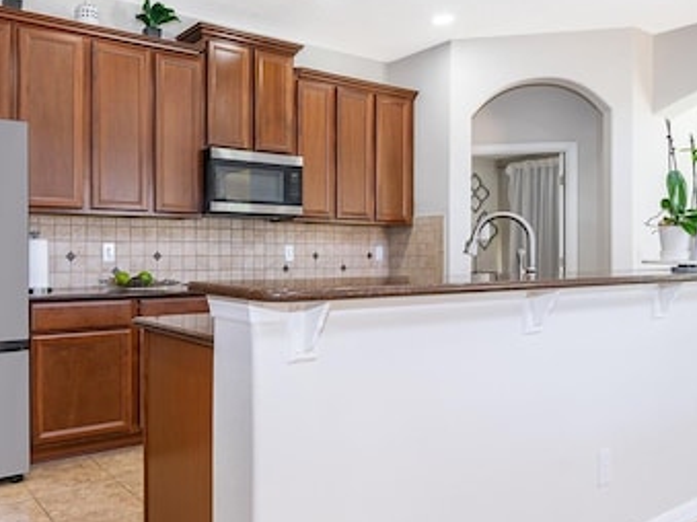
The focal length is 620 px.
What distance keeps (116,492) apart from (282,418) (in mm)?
1853

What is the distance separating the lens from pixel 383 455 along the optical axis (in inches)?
70.4

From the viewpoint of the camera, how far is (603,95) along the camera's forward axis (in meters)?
5.32

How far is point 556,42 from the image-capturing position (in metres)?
5.30

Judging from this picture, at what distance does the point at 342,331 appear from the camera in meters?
1.67

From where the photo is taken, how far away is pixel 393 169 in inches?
213

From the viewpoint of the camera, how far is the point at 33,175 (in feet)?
11.0

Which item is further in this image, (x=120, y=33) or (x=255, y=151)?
(x=255, y=151)

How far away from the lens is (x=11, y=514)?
2612 millimetres

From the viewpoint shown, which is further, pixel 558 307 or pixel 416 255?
pixel 416 255

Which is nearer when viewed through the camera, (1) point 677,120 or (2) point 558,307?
(2) point 558,307

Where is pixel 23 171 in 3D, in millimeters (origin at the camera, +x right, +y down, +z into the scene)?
(-1671, -460, 2954)

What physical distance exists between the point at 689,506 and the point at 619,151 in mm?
3090

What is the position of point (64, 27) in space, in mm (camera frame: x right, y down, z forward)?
(-1689, -1393, 3437)

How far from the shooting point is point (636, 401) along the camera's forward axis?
2.70 meters

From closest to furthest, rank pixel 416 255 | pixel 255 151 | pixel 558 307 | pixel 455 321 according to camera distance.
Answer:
pixel 455 321, pixel 558 307, pixel 255 151, pixel 416 255

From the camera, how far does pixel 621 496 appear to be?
2.64 meters

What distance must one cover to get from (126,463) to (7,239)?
1.39m

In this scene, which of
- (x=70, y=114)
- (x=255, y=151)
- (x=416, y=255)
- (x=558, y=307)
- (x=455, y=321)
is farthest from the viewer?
(x=416, y=255)

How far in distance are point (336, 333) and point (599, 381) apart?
1.30 meters

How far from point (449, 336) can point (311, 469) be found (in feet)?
2.00

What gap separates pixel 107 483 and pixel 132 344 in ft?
2.66

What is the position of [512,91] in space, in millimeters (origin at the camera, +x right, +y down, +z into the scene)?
(1487, -1593, 6095)
